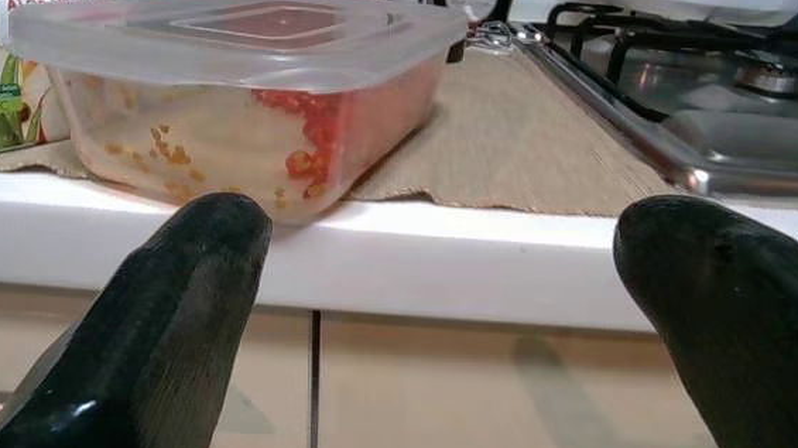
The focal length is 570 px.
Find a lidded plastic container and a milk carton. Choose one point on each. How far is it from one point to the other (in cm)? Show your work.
Lidded plastic container: pixel (245, 86), depth ≈ 16.5 cm
Milk carton: pixel (10, 3), depth ≈ 20.7 cm
Offset across the image ≈ 10.4 cm
Depth offset = 20.7 − 16.5 = 4.2 cm
Total distance = √(offset across the image² + depth offset²) = √(10.4² + 4.2²) = 11.2 cm
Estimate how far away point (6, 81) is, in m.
0.210
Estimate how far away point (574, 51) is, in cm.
49.0
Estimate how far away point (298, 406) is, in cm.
25.0
